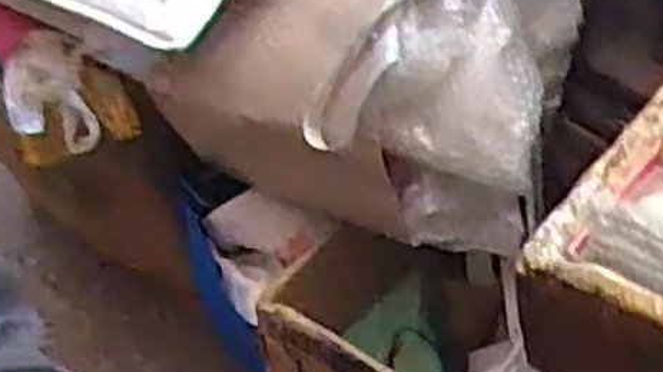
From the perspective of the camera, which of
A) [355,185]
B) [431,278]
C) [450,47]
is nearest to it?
[450,47]

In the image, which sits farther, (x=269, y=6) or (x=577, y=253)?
(x=269, y=6)

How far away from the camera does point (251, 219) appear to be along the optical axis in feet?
3.56

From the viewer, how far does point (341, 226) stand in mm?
996

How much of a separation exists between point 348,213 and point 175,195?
0.21m

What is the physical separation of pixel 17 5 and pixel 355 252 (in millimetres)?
406

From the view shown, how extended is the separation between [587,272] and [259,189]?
551 mm

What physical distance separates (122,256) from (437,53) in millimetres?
581

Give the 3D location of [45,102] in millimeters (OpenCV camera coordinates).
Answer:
(-274, -81, 1048)

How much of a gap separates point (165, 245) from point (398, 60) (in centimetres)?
43.7

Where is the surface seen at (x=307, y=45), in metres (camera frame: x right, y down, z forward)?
(-0.020, -0.123, 0.918)

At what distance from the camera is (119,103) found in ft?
3.48

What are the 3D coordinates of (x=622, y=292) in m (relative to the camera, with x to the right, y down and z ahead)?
(0.152, 0.056, 0.534)

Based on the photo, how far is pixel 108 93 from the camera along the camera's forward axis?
106.2 cm

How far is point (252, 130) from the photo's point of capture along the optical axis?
3.195 ft

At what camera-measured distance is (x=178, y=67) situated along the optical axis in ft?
3.29

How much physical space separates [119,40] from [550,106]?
41.5 centimetres

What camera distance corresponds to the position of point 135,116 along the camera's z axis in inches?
41.86

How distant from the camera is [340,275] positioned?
108.0cm

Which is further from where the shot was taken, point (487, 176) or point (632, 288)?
point (487, 176)

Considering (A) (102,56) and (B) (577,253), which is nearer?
(B) (577,253)

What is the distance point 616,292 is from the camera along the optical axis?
53.5 centimetres

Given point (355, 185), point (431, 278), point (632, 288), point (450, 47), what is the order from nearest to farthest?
1. point (632, 288)
2. point (450, 47)
3. point (355, 185)
4. point (431, 278)
